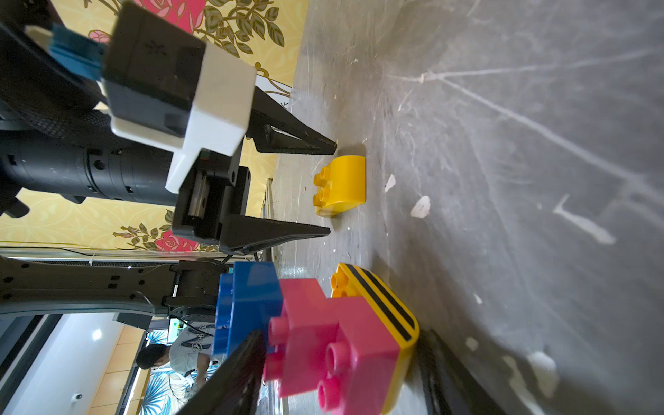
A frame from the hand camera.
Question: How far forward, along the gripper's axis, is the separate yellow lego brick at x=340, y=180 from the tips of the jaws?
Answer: Roughly 70 mm

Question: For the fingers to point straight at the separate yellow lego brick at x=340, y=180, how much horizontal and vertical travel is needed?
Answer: Left: 1 mm, up: 39 mm

